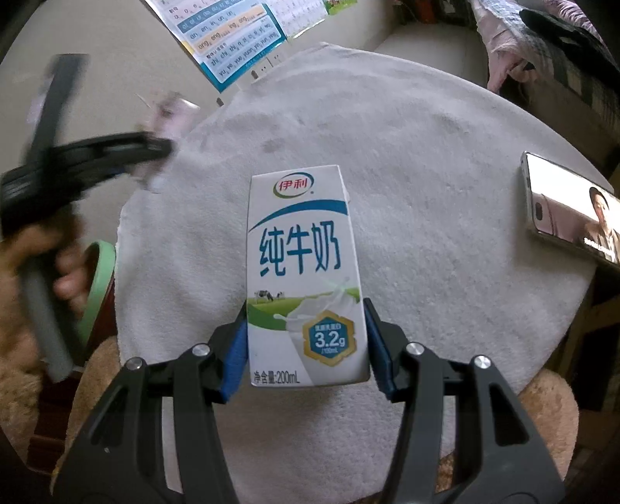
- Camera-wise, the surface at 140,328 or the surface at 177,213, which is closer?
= surface at 140,328
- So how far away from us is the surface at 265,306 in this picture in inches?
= 3.9
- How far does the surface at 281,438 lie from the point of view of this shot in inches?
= 4.6
